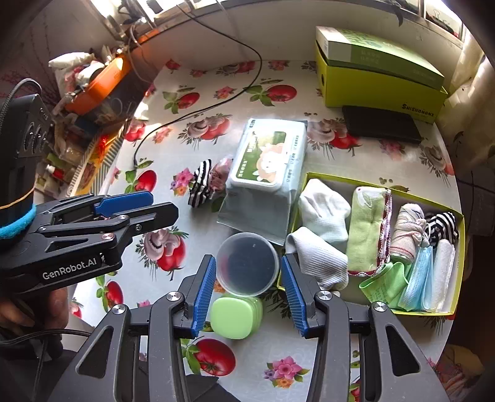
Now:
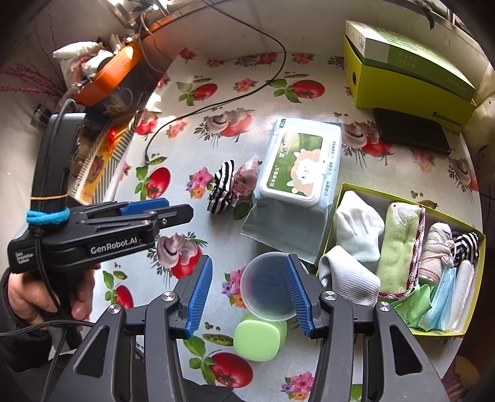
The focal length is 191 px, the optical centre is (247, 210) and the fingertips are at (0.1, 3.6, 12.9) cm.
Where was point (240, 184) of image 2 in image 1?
[216, 179]
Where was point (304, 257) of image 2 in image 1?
[274, 240]
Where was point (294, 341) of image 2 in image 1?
[272, 324]
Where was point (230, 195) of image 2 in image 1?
[207, 189]
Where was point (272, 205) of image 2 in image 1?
[241, 193]
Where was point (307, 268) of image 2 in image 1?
[277, 249]
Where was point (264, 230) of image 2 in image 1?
[237, 217]
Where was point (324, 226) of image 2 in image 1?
[288, 209]
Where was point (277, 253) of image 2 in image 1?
[246, 234]
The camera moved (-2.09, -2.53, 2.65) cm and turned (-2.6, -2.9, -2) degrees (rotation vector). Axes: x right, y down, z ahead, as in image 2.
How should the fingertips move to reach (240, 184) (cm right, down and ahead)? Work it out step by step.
In image 1: (216, 179)
Lens distortion: small
Corrected for the turn = (216, 179) rotated by (2.6, 2.9, 2) degrees = (227, 169)
Shift in y = 169 - 184 = -15 px
Pixels from centre = 169 - 210 = -41 px
Depth = (focal length * move down - pixels from centre * move ahead) / shift = (191 * (-2.53) - (-41) * 2.65) / (-15) = (-483.23 - (-108.65)) / (-15) = -374.58 / (-15) = 25.0 cm
Right of the camera = (x - centre x) * depth / focal length = (240 - 247) * 25.0 / 191 = -0.9 cm
Down from the camera = (y - centre y) * depth / focal length = (184 - 210) * 25.0 / 191 = -3.4 cm
From the fingertips = (right, down, depth) - fingertips = (-0.9, -3.4, 25.0) - (0.1, 3.6, 12.9) = (-1.0, -7.0, 12.1) cm
Between the fingers? no
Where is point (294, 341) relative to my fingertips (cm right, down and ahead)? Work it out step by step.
In image 1: (272, 324)
Lens distortion: too large to triangulate
Estimated depth ≈ 19.6 cm
Right of the camera ≈ 6.0 cm
Down from the camera ≈ 16.9 cm
From the fingertips = (right, down, depth) - fingertips = (6.0, 16.9, 19.6) - (0.1, 3.6, 12.9) = (5.9, 13.3, 6.7) cm
Between the fingers? no
